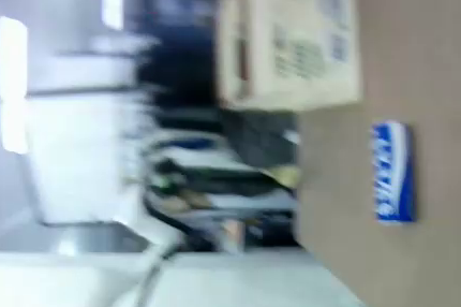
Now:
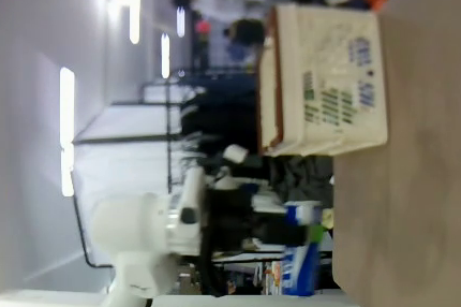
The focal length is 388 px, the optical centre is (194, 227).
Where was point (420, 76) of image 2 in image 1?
[398, 33]
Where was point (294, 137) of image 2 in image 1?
[260, 91]
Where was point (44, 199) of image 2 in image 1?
out of view
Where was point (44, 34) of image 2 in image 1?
out of view
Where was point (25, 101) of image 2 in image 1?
out of view
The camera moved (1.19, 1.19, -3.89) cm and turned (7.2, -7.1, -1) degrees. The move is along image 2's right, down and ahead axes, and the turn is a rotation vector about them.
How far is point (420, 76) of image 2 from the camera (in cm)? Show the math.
Match in image 1: (398, 33)
Lens distortion: too large to triangulate
Depth: about 48.5 cm
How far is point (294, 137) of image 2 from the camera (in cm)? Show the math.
Match in image 1: (260, 91)
Lens distortion: too large to triangulate
Depth: about 64.5 cm
